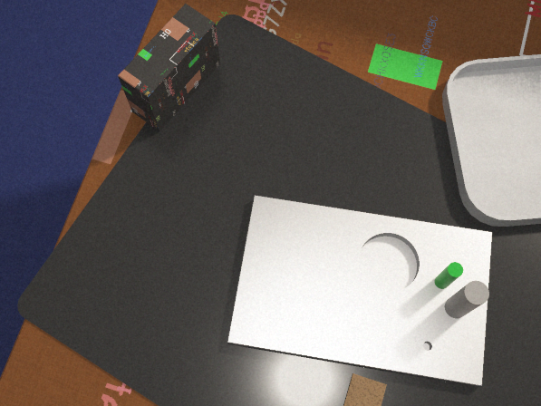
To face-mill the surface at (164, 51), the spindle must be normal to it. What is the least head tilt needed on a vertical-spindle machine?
0°
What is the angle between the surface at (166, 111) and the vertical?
0°
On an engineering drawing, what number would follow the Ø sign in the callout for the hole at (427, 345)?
0.3 inches
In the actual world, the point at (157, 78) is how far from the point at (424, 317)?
11.9 inches
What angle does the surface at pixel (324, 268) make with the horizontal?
0°
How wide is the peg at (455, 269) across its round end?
0.5 inches
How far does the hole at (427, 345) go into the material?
0.3 inches
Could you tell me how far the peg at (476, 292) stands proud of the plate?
2.4 inches
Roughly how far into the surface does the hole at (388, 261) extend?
0.4 inches
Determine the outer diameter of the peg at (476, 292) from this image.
0.7 inches
